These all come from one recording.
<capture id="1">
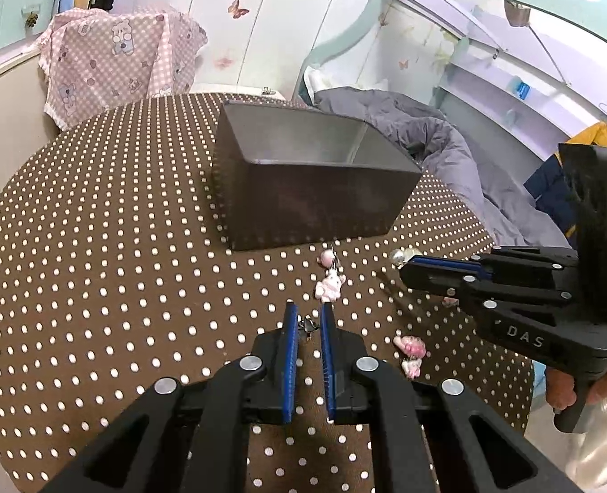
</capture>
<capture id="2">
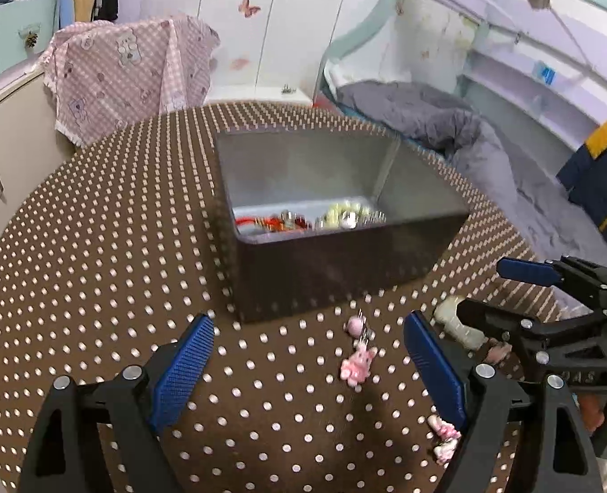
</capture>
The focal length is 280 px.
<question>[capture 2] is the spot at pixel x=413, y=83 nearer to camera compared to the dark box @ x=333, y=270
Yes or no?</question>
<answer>No.</answer>
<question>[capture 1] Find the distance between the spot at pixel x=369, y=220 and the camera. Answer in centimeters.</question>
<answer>Estimated at 21.4 centimeters.</answer>
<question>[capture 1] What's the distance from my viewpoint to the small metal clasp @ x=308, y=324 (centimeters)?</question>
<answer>It's 15.5 centimeters away.</answer>
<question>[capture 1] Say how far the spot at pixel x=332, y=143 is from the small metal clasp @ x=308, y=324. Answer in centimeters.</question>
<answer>Roughly 17.8 centimeters.</answer>
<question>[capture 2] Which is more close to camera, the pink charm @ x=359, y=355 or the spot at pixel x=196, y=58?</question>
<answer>The pink charm @ x=359, y=355 is closer to the camera.</answer>
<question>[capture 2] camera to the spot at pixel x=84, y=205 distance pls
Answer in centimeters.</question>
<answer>Approximately 18.3 centimeters.</answer>
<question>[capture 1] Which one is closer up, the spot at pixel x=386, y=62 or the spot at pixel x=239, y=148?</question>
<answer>The spot at pixel x=239, y=148 is closest.</answer>
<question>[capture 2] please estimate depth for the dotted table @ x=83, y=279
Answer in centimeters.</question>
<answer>The depth is 14.0 centimeters.</answer>
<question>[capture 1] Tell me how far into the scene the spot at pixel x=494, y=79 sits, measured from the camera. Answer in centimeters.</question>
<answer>About 131.8 centimeters from the camera.</answer>
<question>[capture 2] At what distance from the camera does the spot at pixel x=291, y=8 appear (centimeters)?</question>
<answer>Depth: 111.5 centimeters.</answer>
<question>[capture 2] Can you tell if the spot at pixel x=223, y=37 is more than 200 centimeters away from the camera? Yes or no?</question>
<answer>No.</answer>
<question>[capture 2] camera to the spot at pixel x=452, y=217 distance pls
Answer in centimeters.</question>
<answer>Its depth is about 14.3 centimeters.</answer>
